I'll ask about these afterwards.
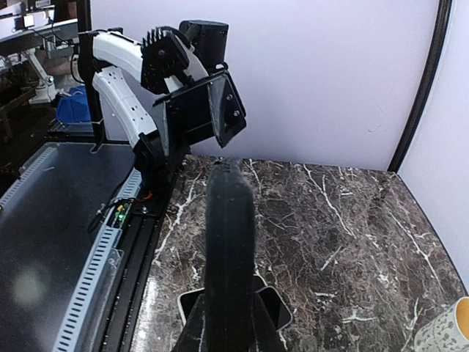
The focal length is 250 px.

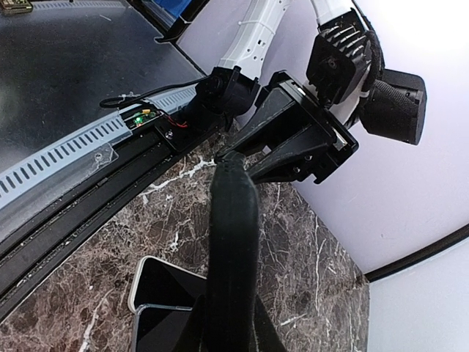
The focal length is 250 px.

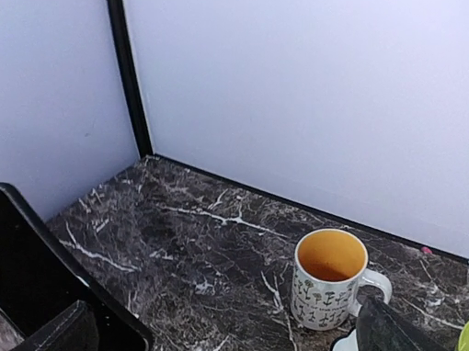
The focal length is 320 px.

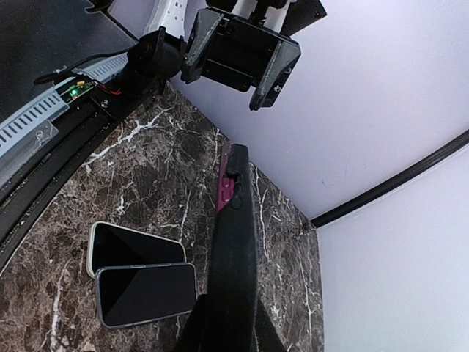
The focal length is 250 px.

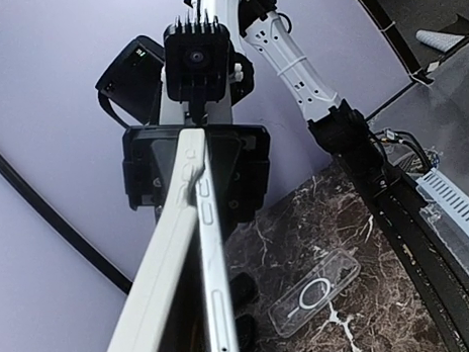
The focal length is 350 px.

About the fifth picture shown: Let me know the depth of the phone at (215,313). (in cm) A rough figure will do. around 8 cm
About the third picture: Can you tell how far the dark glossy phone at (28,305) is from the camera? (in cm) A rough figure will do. around 16 cm
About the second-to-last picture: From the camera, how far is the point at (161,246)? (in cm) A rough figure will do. around 34 cm
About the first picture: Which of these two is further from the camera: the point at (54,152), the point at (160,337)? the point at (54,152)
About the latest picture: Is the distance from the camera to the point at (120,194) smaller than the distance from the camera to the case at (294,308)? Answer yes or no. no
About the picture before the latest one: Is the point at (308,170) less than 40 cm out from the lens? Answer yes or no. no
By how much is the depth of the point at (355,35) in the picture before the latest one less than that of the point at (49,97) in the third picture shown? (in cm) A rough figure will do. 9 cm
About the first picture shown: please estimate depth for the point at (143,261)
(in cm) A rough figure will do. around 43 cm
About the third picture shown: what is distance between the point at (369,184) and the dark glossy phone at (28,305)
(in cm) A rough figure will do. around 52 cm
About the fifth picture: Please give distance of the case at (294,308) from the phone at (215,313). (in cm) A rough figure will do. around 45 cm
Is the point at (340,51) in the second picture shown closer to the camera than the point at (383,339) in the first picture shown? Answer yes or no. yes
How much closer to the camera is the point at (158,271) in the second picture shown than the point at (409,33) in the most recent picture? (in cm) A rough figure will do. 297 cm
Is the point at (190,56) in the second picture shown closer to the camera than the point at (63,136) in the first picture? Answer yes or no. yes
